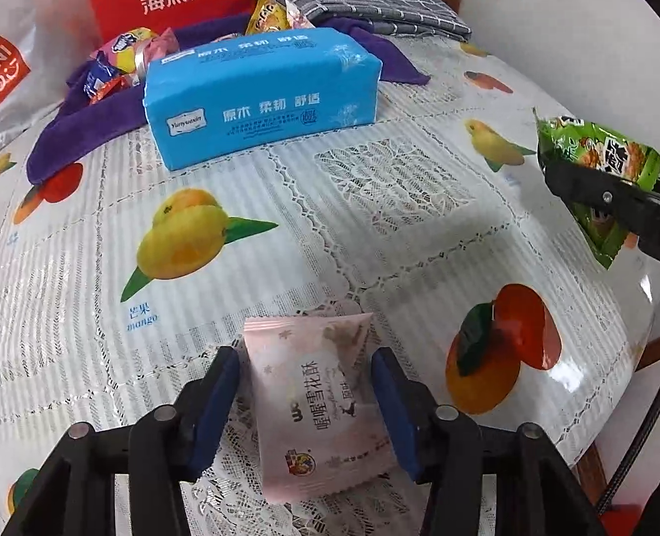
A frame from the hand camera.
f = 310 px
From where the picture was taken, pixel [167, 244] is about 0.146m away.
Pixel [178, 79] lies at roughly 0.140m from the camera.
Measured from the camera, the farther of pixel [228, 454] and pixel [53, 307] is pixel [53, 307].
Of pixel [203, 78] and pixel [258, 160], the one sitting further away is pixel [258, 160].
